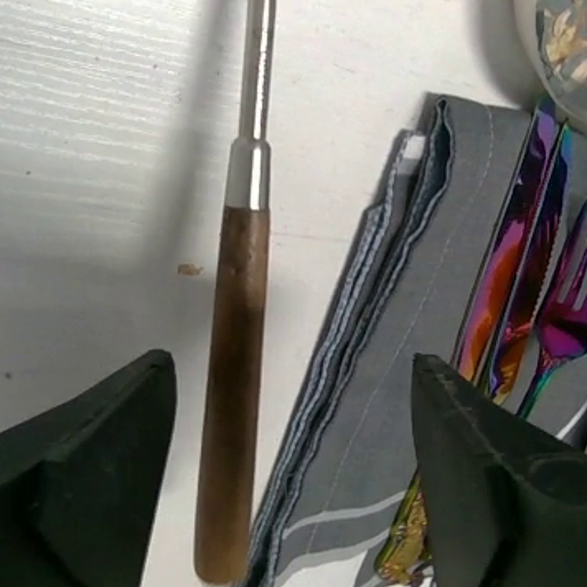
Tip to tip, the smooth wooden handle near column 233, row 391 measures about 94mm.
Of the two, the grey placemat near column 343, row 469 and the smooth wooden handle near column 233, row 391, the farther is the grey placemat.
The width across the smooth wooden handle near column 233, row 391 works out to 12mm.
